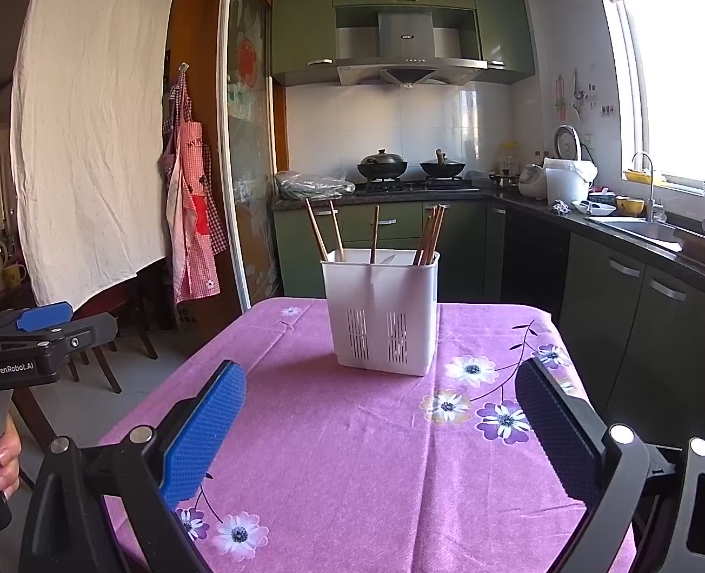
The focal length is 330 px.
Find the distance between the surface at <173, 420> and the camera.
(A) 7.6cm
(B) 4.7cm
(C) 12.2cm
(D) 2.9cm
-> (A) 7.6cm
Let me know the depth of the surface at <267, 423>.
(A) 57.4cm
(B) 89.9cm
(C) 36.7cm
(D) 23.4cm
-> (C) 36.7cm
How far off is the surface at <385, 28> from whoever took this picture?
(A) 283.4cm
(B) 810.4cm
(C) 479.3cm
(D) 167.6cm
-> (D) 167.6cm
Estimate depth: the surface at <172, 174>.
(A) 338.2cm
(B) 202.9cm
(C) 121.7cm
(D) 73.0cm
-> (C) 121.7cm
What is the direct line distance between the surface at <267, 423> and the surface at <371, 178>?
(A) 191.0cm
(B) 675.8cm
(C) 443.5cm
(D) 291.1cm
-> (A) 191.0cm
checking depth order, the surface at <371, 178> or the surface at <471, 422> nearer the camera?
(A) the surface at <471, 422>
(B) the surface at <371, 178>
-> (A) the surface at <471, 422>
